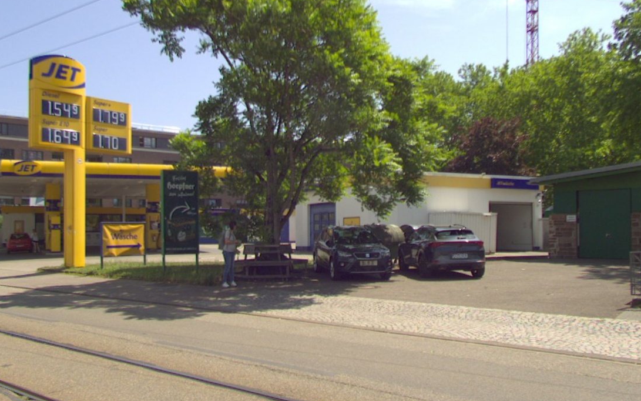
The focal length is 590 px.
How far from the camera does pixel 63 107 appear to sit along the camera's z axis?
21860mm

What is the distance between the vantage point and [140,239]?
70.0 ft

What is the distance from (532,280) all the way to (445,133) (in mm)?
6184

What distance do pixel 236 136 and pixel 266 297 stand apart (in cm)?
985

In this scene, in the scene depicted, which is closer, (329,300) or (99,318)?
(99,318)

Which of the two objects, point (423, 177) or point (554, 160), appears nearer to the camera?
point (423, 177)

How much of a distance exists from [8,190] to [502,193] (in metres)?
34.7

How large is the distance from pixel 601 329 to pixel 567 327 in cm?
47

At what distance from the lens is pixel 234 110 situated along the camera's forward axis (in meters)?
19.2

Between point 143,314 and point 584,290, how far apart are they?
9.58m

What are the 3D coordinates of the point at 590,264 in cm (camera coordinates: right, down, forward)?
(964, 226, 2172)

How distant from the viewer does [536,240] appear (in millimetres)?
37663

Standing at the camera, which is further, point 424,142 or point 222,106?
point 222,106

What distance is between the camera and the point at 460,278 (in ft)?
56.3

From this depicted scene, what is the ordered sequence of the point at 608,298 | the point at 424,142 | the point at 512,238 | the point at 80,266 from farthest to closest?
the point at 512,238 > the point at 80,266 > the point at 424,142 > the point at 608,298

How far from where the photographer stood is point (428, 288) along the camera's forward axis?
14.7 m

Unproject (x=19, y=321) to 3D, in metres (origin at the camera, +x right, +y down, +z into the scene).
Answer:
(-5.39, 2.11, 10.10)

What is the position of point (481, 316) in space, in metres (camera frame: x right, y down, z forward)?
(2.81, 1.98, 10.44)

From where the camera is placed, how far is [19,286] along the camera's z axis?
17.9 metres

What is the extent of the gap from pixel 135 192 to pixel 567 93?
115 feet

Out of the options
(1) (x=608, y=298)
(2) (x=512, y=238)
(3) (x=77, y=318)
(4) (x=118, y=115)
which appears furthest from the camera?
(2) (x=512, y=238)

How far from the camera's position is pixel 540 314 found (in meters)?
10.7

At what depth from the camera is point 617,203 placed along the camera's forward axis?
2374 cm
